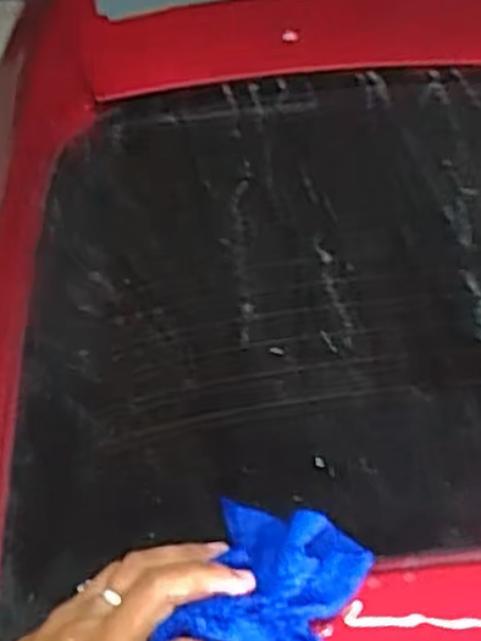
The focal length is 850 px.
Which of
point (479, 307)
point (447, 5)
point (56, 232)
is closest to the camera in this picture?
point (479, 307)

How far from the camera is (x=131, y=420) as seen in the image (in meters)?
0.568

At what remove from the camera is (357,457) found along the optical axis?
52.3 cm

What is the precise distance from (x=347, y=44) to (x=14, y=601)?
2.316 ft

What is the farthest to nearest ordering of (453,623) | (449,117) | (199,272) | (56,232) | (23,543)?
(449,117) > (56,232) > (199,272) > (23,543) > (453,623)

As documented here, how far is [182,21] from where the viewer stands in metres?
0.971

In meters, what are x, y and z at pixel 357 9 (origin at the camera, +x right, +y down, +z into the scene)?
(0.132, -0.349, 0.981)

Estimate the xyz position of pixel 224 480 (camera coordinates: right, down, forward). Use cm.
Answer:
(-1.0, 10.0, 52.4)

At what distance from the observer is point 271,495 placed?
509 mm

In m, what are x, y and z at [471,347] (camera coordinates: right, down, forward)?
(0.162, 0.019, 0.586)

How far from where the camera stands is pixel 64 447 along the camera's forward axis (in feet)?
1.861

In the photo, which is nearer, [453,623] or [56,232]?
[453,623]

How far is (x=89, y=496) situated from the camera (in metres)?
0.525

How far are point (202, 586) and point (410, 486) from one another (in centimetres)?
15.7

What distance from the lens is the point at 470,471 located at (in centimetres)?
51.4

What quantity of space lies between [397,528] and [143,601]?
0.161 m

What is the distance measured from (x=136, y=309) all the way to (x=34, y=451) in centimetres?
14.0

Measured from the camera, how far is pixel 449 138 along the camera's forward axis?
0.912 metres

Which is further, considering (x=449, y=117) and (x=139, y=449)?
(x=449, y=117)

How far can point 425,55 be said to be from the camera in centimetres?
96.8

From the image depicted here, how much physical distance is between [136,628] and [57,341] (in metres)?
0.296

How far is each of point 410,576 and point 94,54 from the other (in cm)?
66.9

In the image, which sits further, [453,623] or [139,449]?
[139,449]
